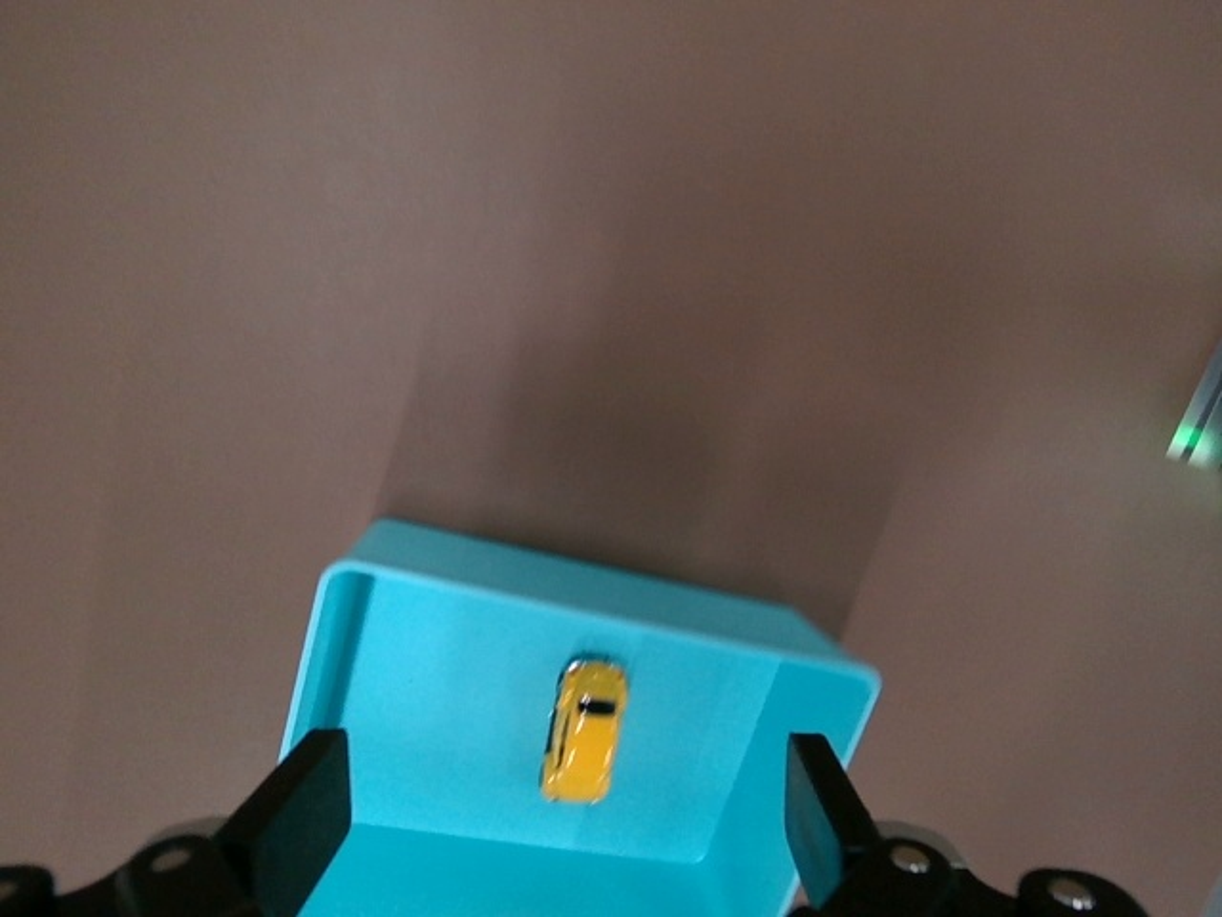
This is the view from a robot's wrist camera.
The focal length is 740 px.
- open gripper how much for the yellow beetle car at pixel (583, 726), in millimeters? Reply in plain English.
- I'd estimate 46 mm.
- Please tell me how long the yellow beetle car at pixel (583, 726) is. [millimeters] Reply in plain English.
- Probably 99 mm.
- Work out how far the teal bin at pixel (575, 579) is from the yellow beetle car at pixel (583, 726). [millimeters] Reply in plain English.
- The distance is about 108 mm.
